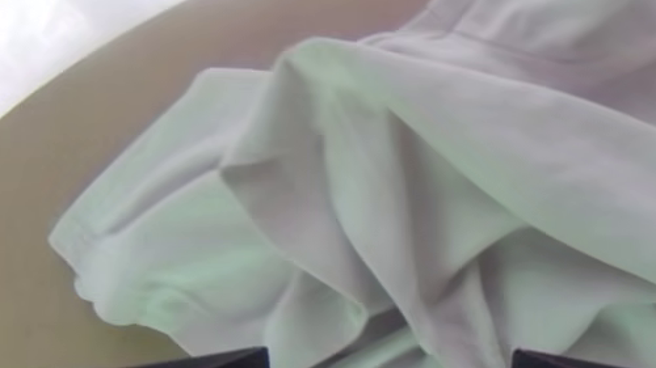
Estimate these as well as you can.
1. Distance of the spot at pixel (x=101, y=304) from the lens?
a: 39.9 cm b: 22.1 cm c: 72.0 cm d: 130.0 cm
b
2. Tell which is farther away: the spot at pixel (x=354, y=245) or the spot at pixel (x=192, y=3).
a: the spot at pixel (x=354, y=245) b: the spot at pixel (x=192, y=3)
b
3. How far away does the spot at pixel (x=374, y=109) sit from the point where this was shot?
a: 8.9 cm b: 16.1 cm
b
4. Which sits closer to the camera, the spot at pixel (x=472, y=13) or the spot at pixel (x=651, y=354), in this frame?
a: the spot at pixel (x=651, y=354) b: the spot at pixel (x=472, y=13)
a
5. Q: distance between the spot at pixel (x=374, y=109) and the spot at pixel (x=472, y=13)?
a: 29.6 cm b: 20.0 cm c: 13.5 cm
c
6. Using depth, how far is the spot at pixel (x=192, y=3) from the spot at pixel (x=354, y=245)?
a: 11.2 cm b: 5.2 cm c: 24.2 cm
c
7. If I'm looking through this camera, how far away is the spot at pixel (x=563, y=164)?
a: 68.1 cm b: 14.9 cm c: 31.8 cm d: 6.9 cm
b
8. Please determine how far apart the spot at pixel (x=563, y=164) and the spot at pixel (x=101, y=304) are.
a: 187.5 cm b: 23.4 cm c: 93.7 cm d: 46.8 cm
b
